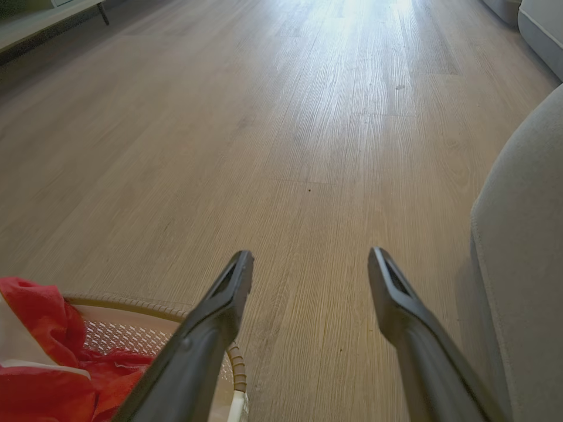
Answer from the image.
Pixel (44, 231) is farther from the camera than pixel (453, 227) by 10.2 cm.
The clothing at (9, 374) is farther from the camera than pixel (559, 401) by 7.1 cm.
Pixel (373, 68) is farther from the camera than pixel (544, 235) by 75.3 cm.
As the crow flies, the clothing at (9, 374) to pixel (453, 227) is 61.5 cm.
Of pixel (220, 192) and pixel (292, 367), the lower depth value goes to pixel (292, 367).
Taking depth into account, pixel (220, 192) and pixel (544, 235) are 54.3 cm apart.
